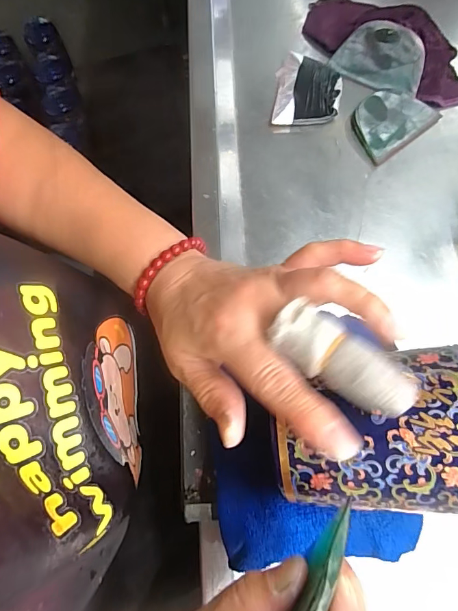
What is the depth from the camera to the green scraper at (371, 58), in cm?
38.9
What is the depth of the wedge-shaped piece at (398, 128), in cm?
38.3
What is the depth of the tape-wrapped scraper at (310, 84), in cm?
39.0
